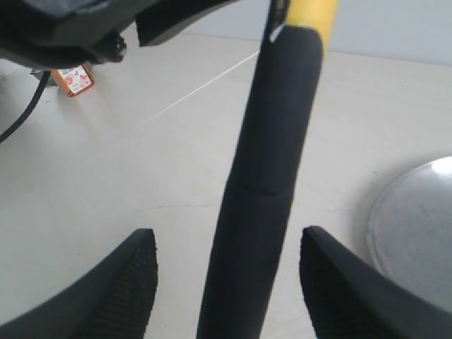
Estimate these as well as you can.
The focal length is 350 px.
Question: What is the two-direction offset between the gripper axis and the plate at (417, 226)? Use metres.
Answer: right 0.17 metres, down 0.09 metres

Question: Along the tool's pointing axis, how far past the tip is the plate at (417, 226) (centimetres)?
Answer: approximately 17 centimetres

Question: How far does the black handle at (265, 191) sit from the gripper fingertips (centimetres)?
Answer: approximately 4 centimetres

